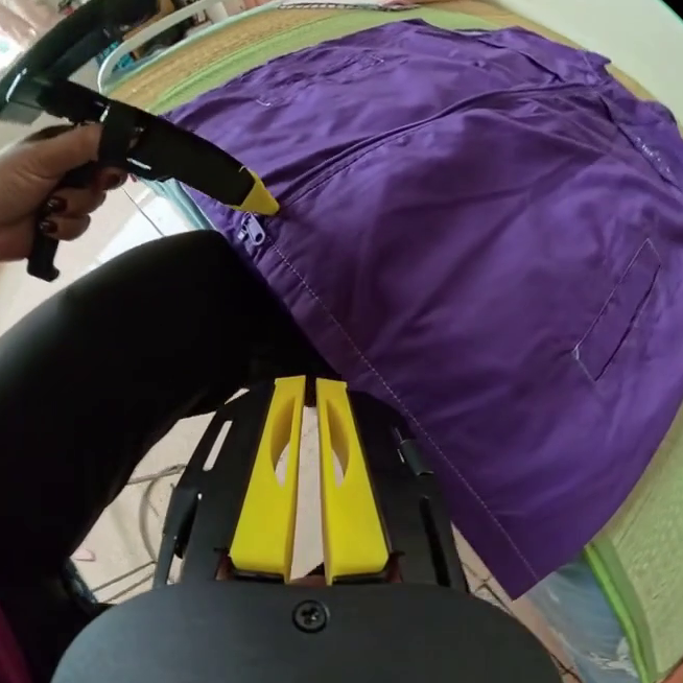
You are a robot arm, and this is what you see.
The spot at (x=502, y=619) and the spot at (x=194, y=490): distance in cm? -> 8.0
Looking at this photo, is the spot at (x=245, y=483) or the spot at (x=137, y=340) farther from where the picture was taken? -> spot at (x=137, y=340)
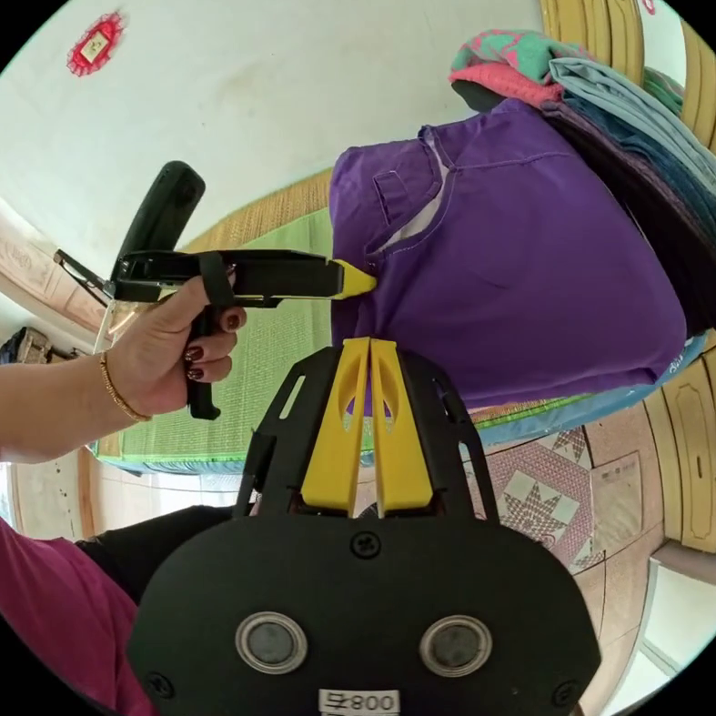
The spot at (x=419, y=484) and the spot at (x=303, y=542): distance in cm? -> 3.4
